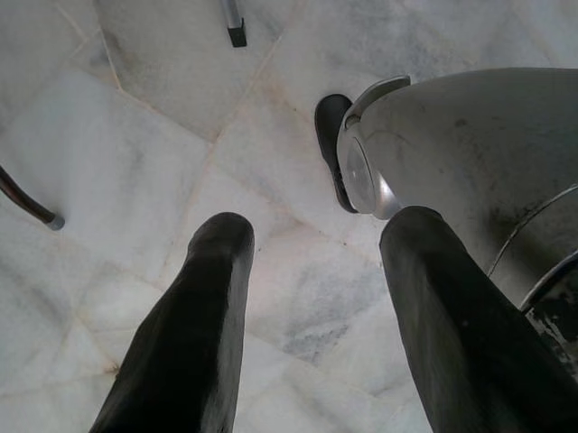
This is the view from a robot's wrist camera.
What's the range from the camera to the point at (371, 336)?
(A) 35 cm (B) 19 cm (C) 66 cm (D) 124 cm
C
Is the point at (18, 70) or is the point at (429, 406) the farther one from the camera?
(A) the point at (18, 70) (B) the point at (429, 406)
A
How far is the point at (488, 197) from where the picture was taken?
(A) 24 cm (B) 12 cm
B
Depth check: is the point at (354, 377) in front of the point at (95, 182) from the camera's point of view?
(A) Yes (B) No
B
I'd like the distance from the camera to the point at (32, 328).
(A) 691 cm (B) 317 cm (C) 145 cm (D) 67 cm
D
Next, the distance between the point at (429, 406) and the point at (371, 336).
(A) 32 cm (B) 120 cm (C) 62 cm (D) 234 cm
C
